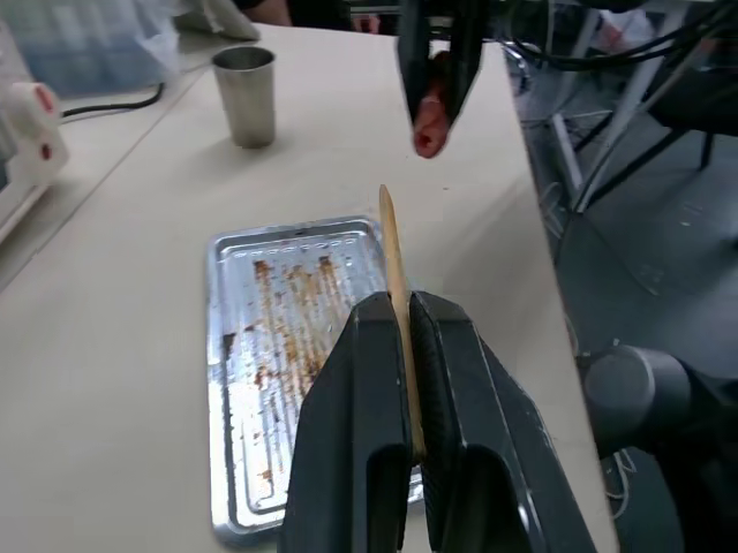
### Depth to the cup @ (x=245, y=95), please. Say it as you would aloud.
Four hundred twenty-six millimetres.

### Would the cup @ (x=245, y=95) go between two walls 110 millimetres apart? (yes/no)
Yes.

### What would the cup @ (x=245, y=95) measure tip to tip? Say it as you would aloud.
Ninety-seven millimetres.

